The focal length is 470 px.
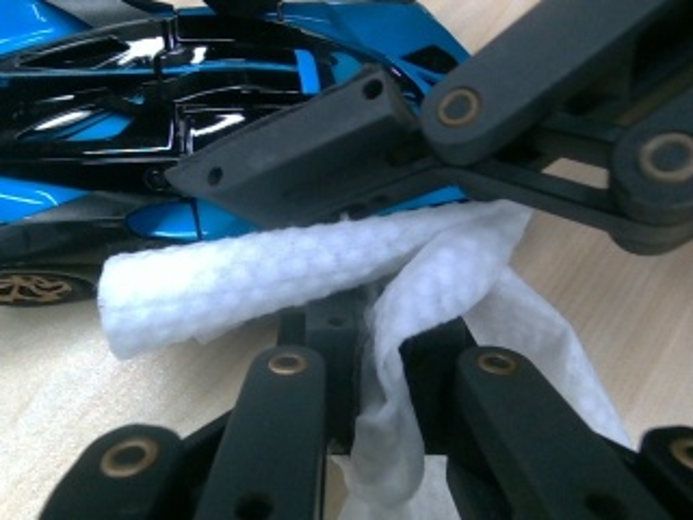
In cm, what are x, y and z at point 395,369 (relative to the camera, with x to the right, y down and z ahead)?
(0.6, 1.5, 6.4)

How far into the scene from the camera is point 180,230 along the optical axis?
89 mm

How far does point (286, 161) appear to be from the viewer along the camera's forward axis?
0.066m

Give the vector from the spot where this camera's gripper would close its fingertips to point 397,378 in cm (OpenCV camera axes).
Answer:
(0.4, 0.8, -5.0)

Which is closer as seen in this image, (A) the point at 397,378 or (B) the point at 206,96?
(A) the point at 397,378

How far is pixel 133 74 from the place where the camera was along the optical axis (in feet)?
0.283

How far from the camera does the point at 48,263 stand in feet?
0.270

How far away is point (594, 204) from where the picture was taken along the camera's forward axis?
5.6 centimetres

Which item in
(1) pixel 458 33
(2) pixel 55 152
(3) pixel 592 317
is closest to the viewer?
(2) pixel 55 152

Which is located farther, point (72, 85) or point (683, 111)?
point (72, 85)

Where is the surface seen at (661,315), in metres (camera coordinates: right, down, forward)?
(0.090, 0.016, 0.138)

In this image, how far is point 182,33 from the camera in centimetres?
9.5

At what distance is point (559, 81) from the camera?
0.175 ft

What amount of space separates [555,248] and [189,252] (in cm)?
11.1

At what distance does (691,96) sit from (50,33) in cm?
10.9

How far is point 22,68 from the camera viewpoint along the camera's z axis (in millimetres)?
86

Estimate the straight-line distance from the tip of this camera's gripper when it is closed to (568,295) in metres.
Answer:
0.061

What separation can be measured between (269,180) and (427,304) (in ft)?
0.095

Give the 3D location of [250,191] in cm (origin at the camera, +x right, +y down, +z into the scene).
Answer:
(-1.5, -1.0, 7.1)

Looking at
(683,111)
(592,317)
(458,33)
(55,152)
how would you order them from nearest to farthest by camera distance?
(683,111) < (55,152) < (592,317) < (458,33)

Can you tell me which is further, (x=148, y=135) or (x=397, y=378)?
(x=148, y=135)

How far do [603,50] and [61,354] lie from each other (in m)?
0.108

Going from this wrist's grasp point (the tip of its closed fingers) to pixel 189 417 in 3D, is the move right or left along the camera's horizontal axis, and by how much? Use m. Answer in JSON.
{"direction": "left", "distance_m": 0.037}

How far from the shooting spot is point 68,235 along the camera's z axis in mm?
80

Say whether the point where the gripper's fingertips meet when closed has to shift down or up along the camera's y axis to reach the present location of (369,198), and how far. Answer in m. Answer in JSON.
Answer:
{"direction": "up", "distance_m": 0.017}

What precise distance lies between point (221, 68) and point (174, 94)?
1.0cm
